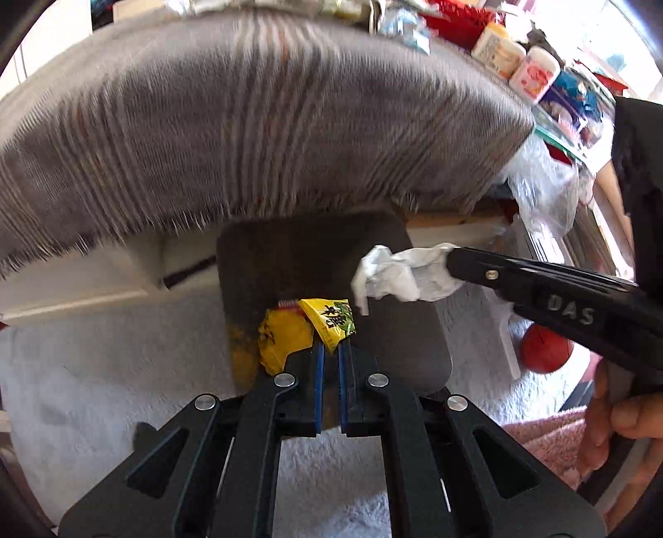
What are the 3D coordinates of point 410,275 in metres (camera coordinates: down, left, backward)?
(0.004, -0.045, -0.140)

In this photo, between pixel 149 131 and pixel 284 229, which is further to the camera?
pixel 284 229

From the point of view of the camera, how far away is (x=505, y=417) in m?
0.425

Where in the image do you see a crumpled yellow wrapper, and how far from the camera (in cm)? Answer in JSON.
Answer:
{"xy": [281, 337], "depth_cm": 33.8}

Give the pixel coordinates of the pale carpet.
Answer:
(83, 372)

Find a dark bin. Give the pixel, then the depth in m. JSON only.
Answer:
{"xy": [397, 331], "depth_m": 0.223}

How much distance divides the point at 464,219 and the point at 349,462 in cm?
56.9

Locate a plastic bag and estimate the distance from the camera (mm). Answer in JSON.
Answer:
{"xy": [543, 194], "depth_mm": 282}

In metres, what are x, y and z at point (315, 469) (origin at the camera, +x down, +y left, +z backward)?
(0.334, 0.026, -0.326)

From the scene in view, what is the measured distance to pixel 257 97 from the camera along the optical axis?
0.117m

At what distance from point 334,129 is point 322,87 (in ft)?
0.120

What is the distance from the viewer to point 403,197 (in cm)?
26.4

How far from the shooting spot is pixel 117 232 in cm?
16.5

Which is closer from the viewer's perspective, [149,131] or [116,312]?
[149,131]

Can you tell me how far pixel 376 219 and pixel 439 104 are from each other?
14.1 centimetres

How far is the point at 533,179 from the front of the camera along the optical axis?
0.980ft

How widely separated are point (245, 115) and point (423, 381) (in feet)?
0.813

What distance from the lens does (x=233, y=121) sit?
0.126 metres

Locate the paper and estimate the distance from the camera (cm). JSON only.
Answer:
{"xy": [397, 272], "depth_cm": 14.2}

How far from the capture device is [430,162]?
0.213 meters

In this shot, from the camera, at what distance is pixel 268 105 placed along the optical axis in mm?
124

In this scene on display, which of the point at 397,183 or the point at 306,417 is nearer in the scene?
the point at 306,417

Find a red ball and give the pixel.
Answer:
[544, 350]
